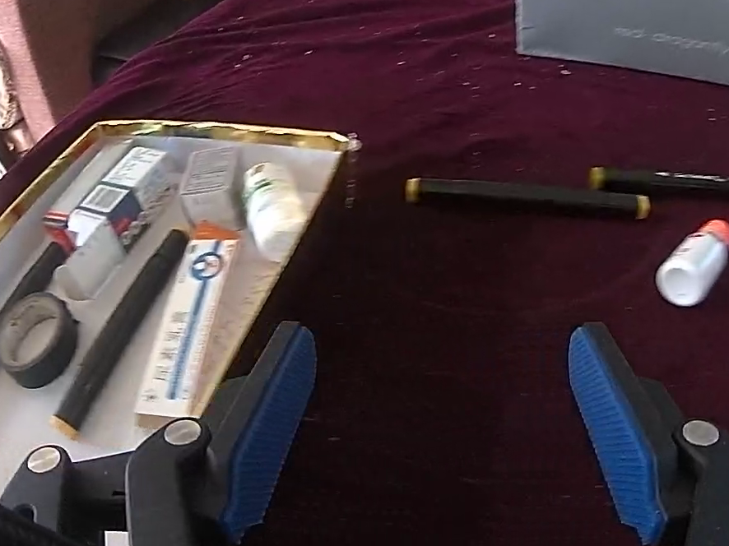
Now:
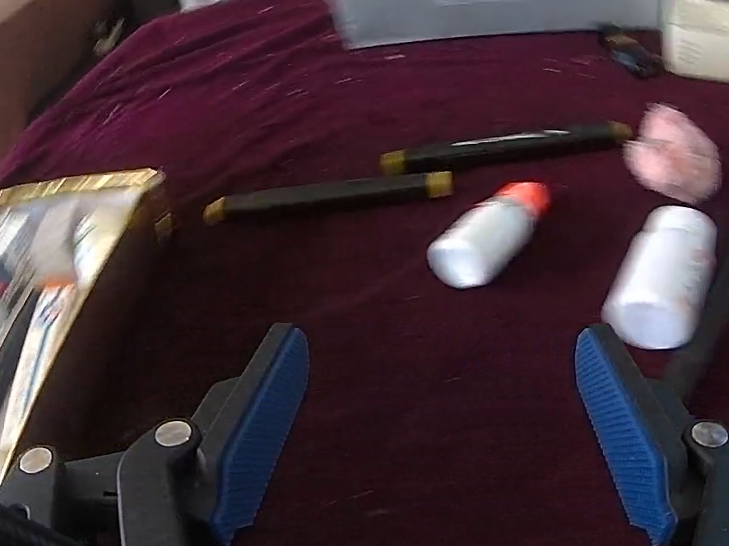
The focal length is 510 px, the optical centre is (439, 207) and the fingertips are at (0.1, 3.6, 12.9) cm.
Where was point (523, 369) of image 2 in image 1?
[724, 385]
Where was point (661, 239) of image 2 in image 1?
out of view
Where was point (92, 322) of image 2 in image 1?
[286, 285]
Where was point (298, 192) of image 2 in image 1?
[506, 188]
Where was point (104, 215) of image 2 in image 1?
[286, 169]
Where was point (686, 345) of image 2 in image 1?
out of view
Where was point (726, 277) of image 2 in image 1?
out of view
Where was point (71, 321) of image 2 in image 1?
[270, 279]
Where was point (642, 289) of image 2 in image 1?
out of view
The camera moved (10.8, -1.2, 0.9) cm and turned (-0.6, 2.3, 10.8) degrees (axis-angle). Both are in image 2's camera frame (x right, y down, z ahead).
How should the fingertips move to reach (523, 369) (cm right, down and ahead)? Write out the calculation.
Match in image 1: (724, 385)
Lens distortion: too large to triangulate
Depth by eye ≈ 20.6 cm
Right of the camera ≈ 3.6 cm
Down from the camera ≈ 6.9 cm
Offset = (right, down, depth) - fingertips = (3.6, 6.9, 20.6) - (0.1, 3.6, 12.9) = (3.5, 3.3, 7.7) cm
Between the fingers? no
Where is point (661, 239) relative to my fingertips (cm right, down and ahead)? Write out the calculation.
Match in image 1: out of view, so can't triangulate
Depth by eye ≈ 20.6 cm
Right of the camera ≈ 9.7 cm
Down from the camera ≈ 1.4 cm
Offset = (right, down, depth) - fingertips = (9.7, 1.4, 20.6) - (0.1, 3.6, 12.9) = (9.6, -2.2, 7.7) cm
Between the fingers? no
